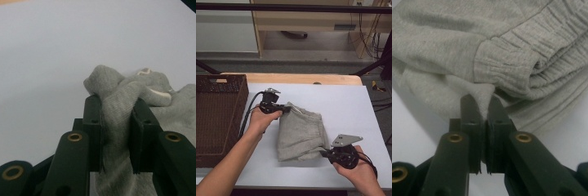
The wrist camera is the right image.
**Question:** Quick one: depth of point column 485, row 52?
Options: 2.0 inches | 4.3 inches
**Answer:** 4.3 inches

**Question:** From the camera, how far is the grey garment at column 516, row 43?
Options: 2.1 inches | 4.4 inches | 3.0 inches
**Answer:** 4.4 inches

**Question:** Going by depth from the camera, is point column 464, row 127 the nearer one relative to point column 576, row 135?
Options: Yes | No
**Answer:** Yes

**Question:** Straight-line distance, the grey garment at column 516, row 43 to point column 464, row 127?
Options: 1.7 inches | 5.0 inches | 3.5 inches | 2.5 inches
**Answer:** 2.5 inches

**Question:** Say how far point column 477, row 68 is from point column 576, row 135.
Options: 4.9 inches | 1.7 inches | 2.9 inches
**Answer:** 4.9 inches

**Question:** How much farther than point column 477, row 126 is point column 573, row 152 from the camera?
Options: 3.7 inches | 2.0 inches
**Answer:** 3.7 inches

